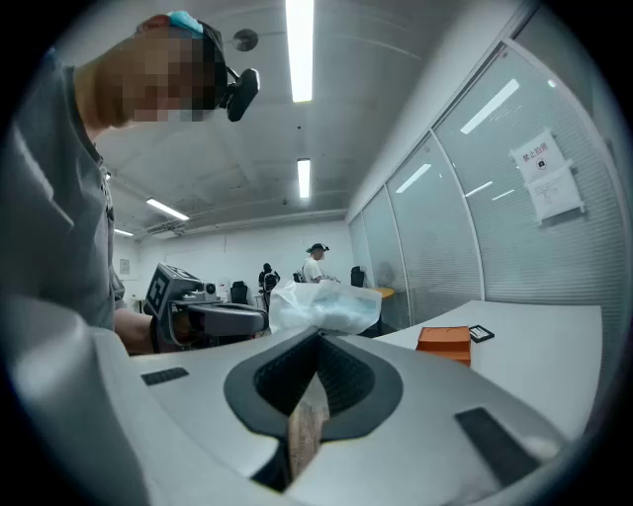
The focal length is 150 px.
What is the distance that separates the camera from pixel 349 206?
3.790m

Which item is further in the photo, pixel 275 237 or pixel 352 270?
pixel 275 237

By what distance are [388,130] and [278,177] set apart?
8.870 ft

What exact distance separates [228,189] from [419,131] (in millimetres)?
4255

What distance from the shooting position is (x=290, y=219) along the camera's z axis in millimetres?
4114

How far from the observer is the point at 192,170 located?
8.352 feet

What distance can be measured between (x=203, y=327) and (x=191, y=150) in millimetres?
3638

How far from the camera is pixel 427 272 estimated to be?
1481mm

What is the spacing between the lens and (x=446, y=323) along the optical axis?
71.5cm

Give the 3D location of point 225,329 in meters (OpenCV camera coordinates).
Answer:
(-0.106, 0.092, 0.143)

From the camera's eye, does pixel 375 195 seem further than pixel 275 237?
No

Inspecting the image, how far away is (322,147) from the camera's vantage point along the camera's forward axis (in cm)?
273.6

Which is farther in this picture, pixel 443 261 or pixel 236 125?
pixel 236 125

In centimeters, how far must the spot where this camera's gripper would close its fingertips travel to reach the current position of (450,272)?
168.1

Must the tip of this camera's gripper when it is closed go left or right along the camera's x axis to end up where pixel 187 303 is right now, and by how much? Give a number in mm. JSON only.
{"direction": "left", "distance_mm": 162}

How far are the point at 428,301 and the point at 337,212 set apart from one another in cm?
306.1

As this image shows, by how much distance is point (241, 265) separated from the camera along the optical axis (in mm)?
4034

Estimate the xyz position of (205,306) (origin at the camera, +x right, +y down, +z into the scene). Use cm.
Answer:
(-14.7, 7.6, 16.2)

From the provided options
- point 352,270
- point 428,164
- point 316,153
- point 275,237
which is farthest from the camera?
point 275,237

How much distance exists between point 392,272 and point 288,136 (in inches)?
119.56

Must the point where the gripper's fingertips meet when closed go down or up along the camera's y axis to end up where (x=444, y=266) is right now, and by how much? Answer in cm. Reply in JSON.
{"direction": "down", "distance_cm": 11.8}

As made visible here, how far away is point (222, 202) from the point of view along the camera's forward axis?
3.960 metres

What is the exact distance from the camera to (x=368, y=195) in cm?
266.5

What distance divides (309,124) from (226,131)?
4.846 ft

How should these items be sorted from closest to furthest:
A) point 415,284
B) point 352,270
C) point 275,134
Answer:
1. point 415,284
2. point 275,134
3. point 352,270

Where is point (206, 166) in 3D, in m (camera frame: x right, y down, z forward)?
(-2.443, -1.826, 2.583)

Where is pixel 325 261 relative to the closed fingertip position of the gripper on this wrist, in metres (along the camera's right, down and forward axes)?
(0.247, 0.285, 4.065)
